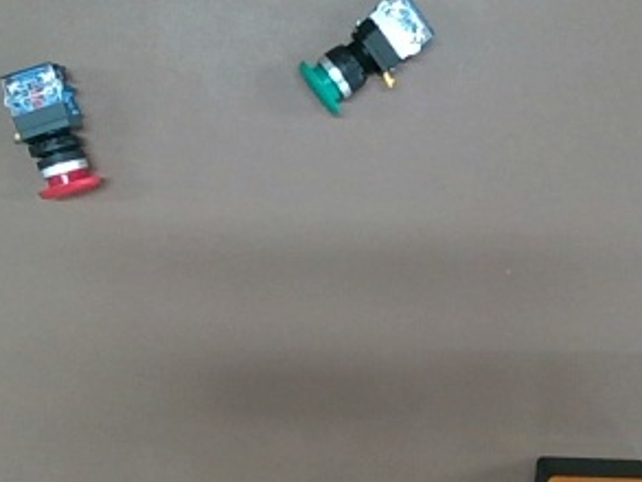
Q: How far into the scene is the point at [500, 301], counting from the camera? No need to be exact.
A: 56 centimetres
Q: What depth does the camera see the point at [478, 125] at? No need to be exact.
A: 54 centimetres
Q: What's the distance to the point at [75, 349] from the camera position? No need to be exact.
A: 57 centimetres
